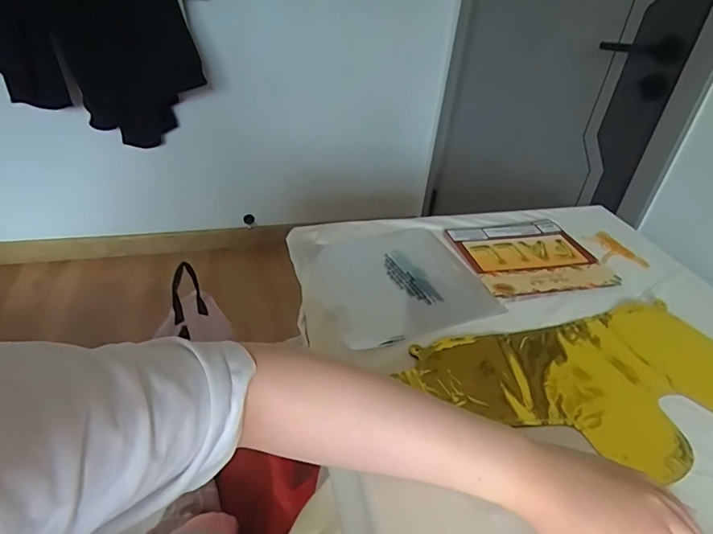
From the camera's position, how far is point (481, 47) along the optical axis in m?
1.65

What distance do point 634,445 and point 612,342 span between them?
146 millimetres

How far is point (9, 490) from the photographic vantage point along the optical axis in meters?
0.21

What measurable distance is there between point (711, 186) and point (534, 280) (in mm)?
513

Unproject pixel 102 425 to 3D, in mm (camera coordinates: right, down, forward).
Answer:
(-137, 85, 252)

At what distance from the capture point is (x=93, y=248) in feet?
6.11

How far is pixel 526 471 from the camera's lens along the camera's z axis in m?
0.34

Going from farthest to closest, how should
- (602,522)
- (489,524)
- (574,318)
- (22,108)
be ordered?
(22,108) > (574,318) > (489,524) > (602,522)

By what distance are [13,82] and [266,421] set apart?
144.9 centimetres

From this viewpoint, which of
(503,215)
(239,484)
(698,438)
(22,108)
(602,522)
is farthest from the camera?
(22,108)

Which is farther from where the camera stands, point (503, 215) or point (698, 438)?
point (503, 215)

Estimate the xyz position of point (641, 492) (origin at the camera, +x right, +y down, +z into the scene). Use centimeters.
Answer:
(20.0, 15.9, 32.9)

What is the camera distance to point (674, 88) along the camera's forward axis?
90.1 cm

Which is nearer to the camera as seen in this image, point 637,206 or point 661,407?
point 661,407

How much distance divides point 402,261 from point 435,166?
1.45 metres

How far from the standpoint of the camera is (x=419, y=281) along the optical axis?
2.030ft

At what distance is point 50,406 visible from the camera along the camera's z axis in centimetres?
23.5

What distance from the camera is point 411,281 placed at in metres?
0.62

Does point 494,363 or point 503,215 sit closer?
point 494,363

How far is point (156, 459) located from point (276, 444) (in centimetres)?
10.6

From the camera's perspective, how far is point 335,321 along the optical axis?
1.760 ft

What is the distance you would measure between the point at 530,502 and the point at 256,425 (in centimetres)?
20.7

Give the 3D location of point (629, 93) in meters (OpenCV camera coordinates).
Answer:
(0.589, -0.374, 1.009)
